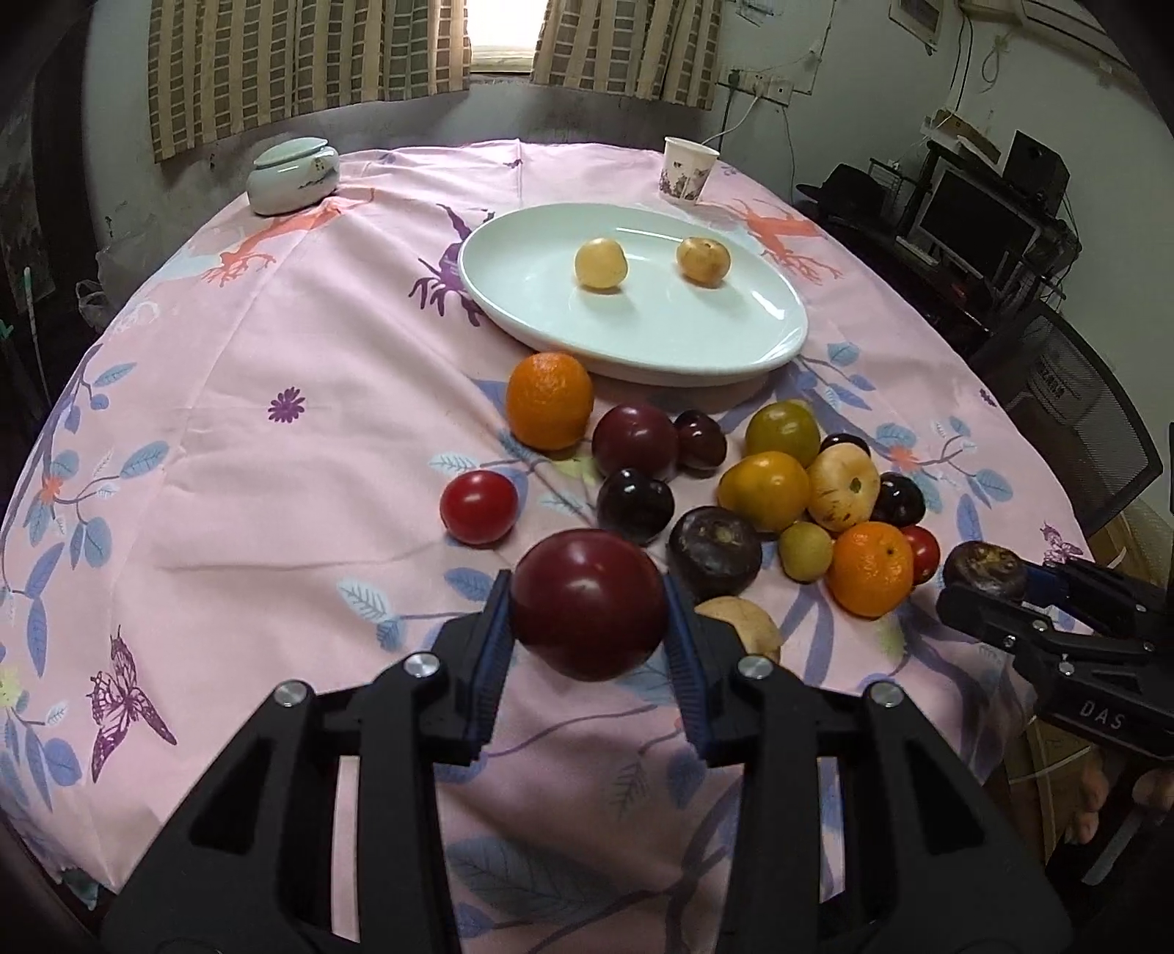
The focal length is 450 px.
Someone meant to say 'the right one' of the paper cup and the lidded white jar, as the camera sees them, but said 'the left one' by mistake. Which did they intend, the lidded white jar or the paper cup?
the paper cup

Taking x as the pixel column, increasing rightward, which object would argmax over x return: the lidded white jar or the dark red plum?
the dark red plum

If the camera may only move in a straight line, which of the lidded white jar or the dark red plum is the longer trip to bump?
the lidded white jar

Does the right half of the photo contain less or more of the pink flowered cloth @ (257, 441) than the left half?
less

